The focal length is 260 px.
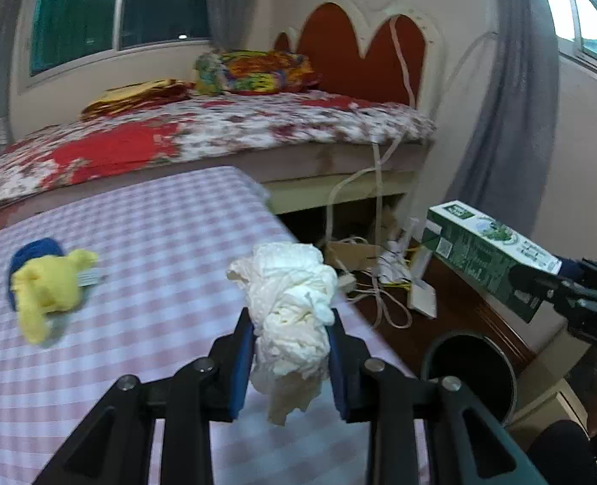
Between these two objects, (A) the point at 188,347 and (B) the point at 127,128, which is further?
(B) the point at 127,128

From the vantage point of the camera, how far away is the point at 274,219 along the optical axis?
0.34 meters

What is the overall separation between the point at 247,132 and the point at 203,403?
20.92 inches

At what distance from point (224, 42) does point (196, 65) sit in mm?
432

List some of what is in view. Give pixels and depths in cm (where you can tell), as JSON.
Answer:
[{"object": "pink checked table", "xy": [146, 236], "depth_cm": 28.6}, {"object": "crumpled white tissue wad", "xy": [290, 300], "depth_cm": 9.8}, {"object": "dark round bin", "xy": [470, 367], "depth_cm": 44.8}, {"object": "grey curtain", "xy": [508, 109]}, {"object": "red floral cover", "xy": [193, 138], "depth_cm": 46.2}]

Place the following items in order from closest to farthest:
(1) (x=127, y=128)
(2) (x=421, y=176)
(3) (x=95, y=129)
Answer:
(1) (x=127, y=128) < (3) (x=95, y=129) < (2) (x=421, y=176)

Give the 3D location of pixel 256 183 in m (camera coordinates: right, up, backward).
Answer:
(-0.091, 0.130, -0.561)

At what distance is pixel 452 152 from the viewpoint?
29.55 inches

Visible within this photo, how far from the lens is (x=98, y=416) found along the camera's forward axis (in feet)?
0.14

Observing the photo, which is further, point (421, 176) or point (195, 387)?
point (421, 176)

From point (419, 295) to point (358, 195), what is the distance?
1.267ft

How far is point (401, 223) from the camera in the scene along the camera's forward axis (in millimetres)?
1015

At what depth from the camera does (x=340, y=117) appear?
0.62 meters

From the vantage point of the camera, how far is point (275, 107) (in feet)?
2.31

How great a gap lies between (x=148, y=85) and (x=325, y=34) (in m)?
0.91

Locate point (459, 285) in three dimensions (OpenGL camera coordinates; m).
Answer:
(0.596, -0.153, -0.822)

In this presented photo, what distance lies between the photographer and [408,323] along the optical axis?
741 millimetres

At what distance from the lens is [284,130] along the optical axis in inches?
21.35
